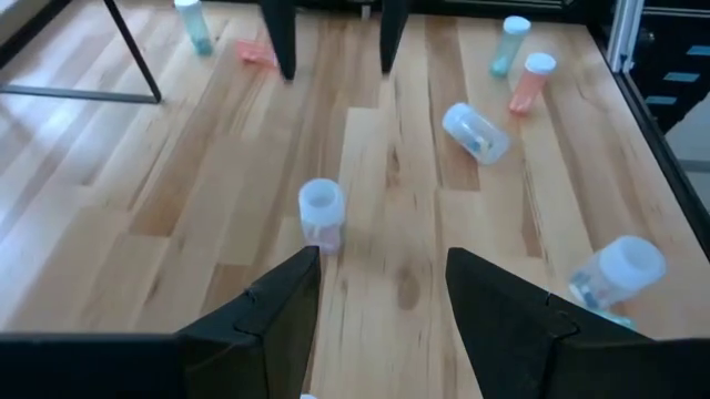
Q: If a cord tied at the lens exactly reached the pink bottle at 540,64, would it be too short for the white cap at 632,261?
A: No.
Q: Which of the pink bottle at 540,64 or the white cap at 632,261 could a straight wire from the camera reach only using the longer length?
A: The pink bottle.
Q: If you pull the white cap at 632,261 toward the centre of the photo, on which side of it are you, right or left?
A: Left.
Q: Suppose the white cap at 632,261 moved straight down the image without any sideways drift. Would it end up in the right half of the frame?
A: Yes.
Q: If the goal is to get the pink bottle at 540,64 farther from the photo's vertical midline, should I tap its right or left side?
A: Left.
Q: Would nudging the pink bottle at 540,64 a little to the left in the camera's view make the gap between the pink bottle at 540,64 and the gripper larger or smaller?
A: Smaller.
